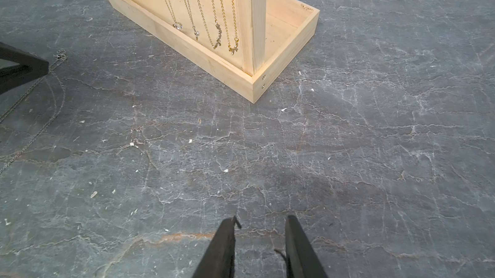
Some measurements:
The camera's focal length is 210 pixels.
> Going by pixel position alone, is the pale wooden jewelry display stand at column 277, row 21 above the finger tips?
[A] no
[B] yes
B
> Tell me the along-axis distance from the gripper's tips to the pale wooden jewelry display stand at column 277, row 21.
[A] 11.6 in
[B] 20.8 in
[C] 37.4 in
A
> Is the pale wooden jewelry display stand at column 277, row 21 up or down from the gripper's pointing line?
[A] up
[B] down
A
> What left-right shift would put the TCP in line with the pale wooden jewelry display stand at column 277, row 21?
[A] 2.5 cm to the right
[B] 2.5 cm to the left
A
